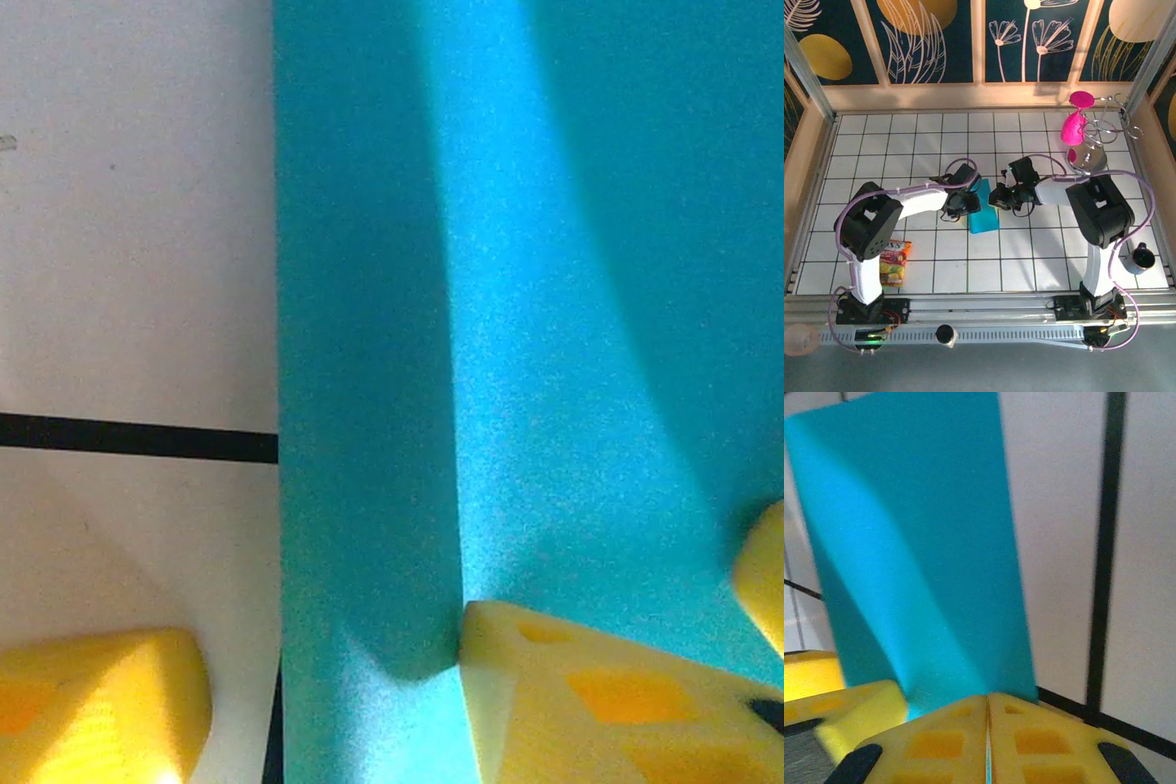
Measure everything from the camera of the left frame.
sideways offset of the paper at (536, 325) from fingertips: Right 27mm
